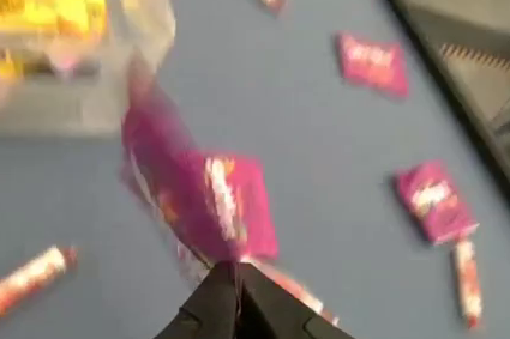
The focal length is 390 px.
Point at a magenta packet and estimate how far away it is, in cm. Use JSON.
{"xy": [429, 193], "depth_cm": 34.7}
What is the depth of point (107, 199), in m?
0.245
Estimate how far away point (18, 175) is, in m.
0.232
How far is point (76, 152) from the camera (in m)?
0.253
